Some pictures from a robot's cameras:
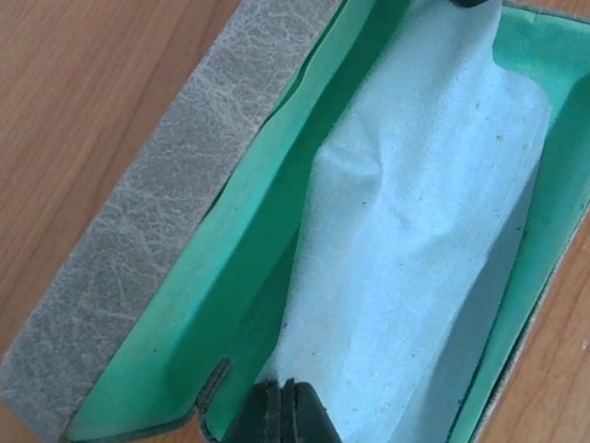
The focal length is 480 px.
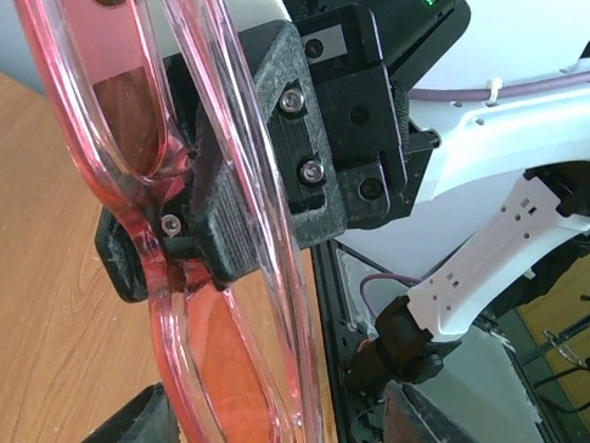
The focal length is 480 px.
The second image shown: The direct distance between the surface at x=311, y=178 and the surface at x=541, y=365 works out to 354.6 cm.
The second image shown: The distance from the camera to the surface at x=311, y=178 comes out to 13.8 cm.
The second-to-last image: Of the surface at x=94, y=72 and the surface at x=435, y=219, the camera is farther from the surface at x=94, y=72.
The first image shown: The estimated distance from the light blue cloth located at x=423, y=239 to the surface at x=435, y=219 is 0.7 cm.
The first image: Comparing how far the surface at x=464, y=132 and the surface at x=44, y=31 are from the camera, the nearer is the surface at x=464, y=132.
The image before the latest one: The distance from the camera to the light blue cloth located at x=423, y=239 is 14.1 cm.
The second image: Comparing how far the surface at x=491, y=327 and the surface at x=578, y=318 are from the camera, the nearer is the surface at x=491, y=327.
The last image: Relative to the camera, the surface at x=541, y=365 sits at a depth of 314.4 cm.
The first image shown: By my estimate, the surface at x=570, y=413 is 13.1 cm from the camera.
